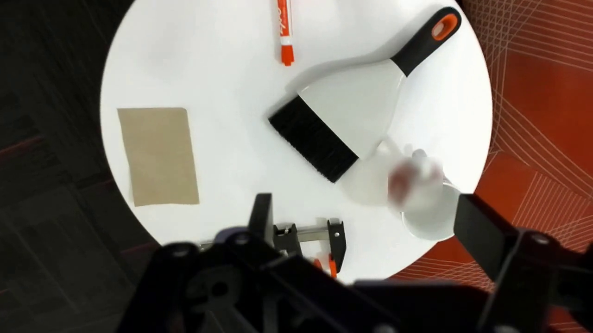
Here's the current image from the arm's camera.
Please report the distance between the lens and the mug at 428,217.
Options: 67 mm | 545 mm | 135 mm | 271 mm
545 mm
From this vantage point, how far off is the spot at 499,37?
Options: 390 mm | 766 mm
766 mm
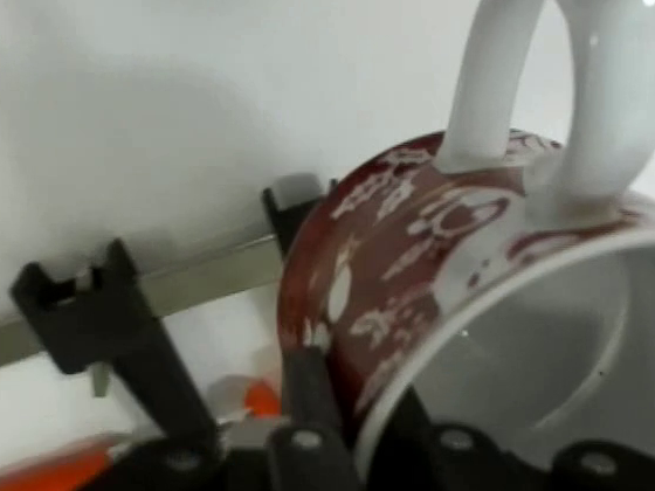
Please report the distance between the lens and the handle at 633,83.
Options: 129 mm | 88 mm
129 mm
From this vantage point, how far off is the spot at 209,78?
Options: 3103 mm | 1415 mm | 645 mm | 294 mm
294 mm
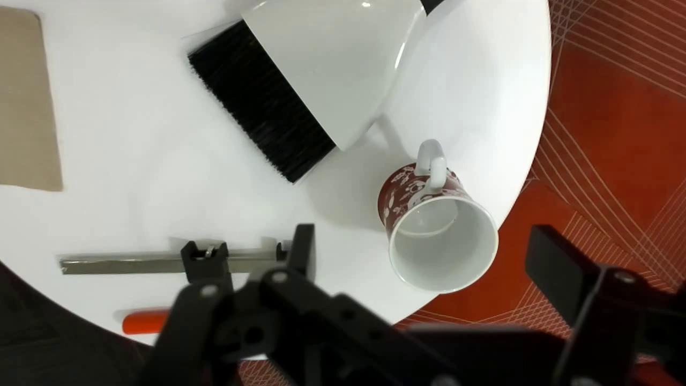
Please report the distance between the lens and the brush at 333,70.
Options: 669 mm | 336 mm
336 mm
From this vantage point, how far off is the mug at 441,236?
Options: 757 mm | 420 mm | 233 mm
420 mm
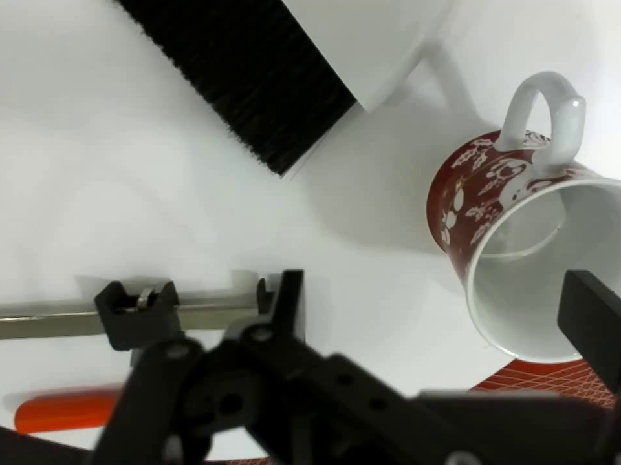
Please report the distance between the lens and the spot at 152,222.
Options: 296 mm | 614 mm | 1274 mm
296 mm
From this vantage point, how far off is the mug at 474,186?
Options: 141 mm | 396 mm | 237 mm
237 mm
